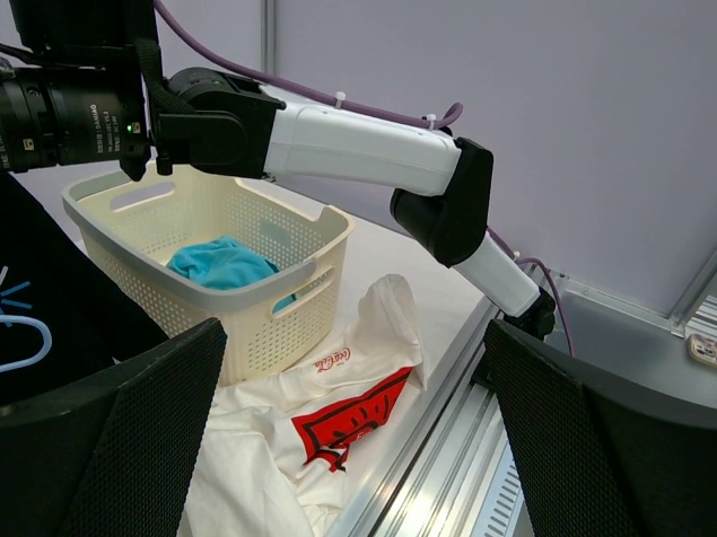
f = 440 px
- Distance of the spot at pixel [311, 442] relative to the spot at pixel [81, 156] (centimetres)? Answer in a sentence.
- The spot at pixel [311, 442] lies at a distance from the spot at pixel [81, 156] of about 33.9 centimetres.
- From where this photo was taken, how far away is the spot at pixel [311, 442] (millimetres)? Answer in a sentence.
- The camera sees the spot at pixel [311, 442] at a depth of 460 millimetres.
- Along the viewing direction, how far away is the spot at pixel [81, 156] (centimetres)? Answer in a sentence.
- The distance between the lens and the spot at pixel [81, 156] is 26.8 centimetres.
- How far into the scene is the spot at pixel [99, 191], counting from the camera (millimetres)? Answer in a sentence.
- Seen from the camera, the spot at pixel [99, 191] lies at a depth of 665 millimetres.
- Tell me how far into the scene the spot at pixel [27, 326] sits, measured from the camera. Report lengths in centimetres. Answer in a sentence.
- The camera is separated from the spot at pixel [27, 326] by 35.7 centimetres.
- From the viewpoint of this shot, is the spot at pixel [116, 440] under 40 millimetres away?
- No
